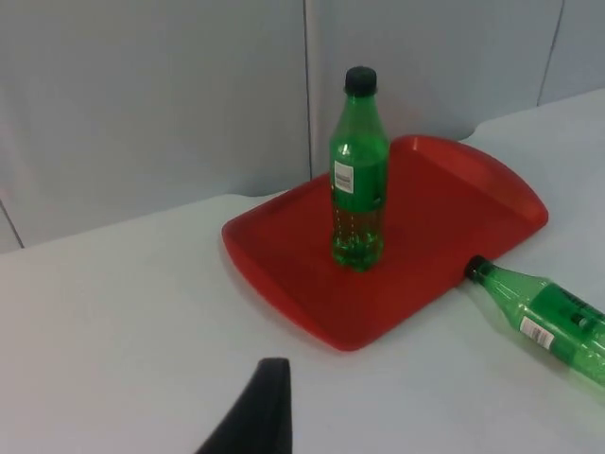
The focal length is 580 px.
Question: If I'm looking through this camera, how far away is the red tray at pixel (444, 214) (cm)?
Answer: 76.0 centimetres

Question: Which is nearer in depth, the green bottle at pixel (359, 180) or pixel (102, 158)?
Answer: The green bottle at pixel (359, 180)

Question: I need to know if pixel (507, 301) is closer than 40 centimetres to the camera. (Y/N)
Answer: N

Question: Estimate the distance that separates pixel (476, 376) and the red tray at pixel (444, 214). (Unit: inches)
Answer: 9.7 inches

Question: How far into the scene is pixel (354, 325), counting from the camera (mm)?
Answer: 626 millimetres

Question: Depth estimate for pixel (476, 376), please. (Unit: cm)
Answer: 58.0 centimetres

